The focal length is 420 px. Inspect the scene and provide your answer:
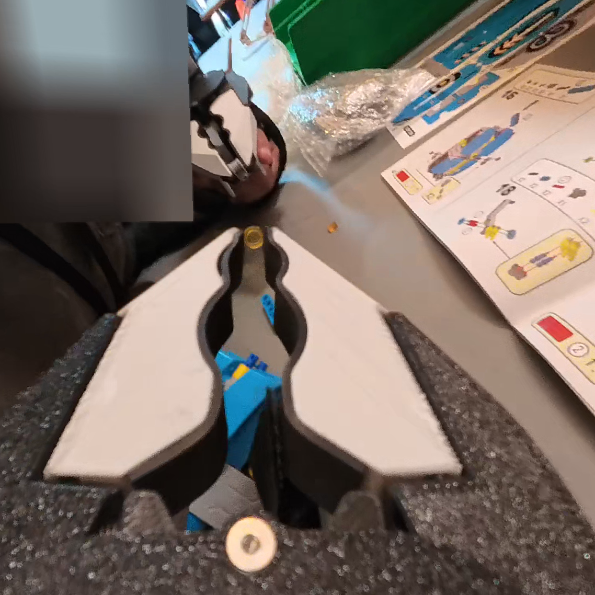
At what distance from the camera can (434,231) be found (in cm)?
24.9

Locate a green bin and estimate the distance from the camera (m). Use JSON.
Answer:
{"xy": [396, 1], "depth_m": 0.420}

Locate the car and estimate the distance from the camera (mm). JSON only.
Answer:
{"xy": [243, 398], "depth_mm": 196}

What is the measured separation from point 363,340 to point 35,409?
0.207 ft

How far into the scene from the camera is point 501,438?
0.240ft

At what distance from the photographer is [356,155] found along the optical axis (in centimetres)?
38.7

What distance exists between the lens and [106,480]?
0.203ft

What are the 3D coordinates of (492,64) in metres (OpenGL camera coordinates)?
(0.153, 0.188, -0.345)

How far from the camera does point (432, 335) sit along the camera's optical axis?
22.4 cm

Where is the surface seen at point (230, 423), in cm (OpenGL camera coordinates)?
(-3.1, -5.5, -18.8)

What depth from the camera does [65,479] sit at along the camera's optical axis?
0.062m

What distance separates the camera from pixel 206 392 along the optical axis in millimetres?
76

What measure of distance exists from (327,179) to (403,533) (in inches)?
14.14

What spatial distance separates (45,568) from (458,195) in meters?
0.265

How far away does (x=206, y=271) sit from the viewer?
0.107m
